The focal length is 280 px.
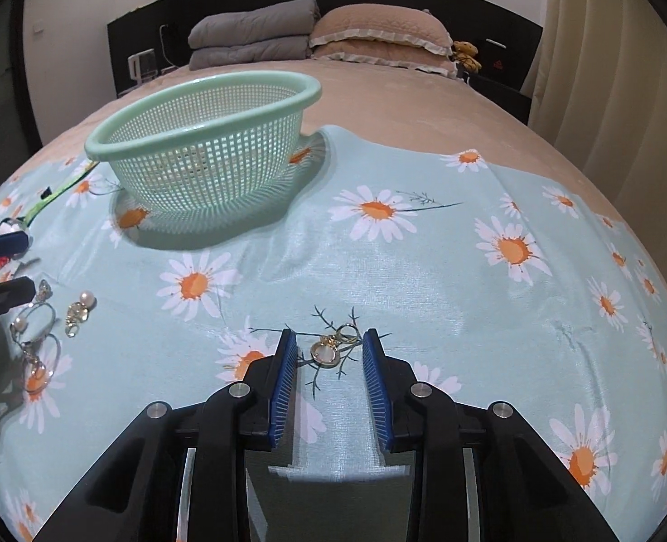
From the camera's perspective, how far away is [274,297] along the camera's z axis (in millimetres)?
150

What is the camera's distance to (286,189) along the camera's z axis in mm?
206

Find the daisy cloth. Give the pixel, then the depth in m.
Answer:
(439,261), 0.165 m

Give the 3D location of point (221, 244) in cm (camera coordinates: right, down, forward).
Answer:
(-7.3, -1.8, 17.3)

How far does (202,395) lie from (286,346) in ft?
0.16

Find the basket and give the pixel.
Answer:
[203,120]

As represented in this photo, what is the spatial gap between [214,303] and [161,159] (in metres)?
0.09

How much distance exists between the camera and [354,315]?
0.473 feet

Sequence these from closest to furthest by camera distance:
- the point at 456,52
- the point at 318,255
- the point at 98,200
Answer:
1. the point at 318,255
2. the point at 98,200
3. the point at 456,52

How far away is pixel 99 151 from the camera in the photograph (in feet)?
0.39

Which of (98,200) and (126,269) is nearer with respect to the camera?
(126,269)

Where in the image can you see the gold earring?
(328, 351)

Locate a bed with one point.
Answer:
(371,99)

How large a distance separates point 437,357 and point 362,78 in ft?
2.41

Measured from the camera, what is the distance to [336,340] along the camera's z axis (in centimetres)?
13.4

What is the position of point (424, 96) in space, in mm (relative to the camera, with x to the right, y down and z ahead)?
(209, -390, 516)

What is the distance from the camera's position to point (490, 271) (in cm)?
16.0

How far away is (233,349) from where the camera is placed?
0.13 metres

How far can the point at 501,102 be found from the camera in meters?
1.14

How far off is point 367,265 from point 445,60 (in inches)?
50.91
